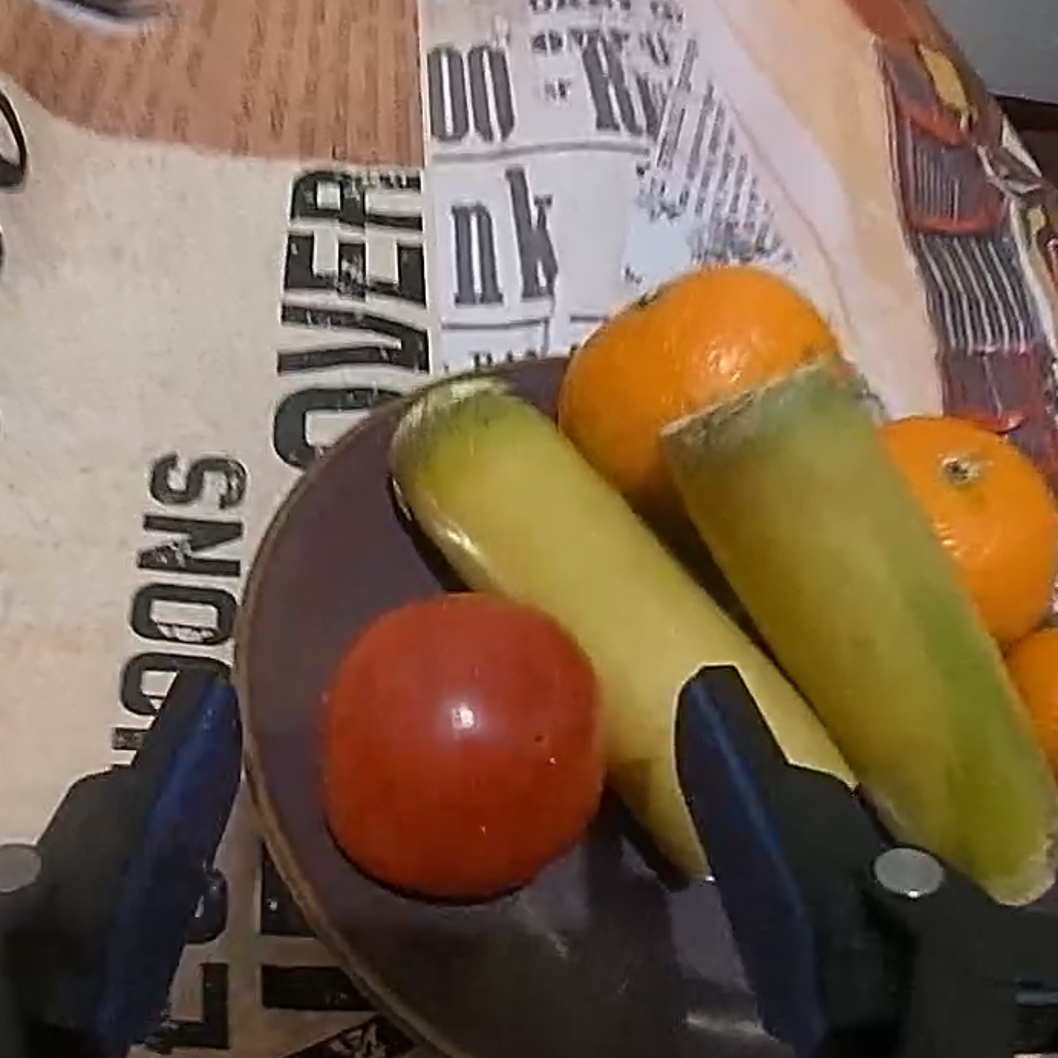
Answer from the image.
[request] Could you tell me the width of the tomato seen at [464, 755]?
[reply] 42 millimetres.
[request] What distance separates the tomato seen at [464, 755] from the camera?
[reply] 130 millimetres.
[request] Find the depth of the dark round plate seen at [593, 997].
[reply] 136 millimetres.
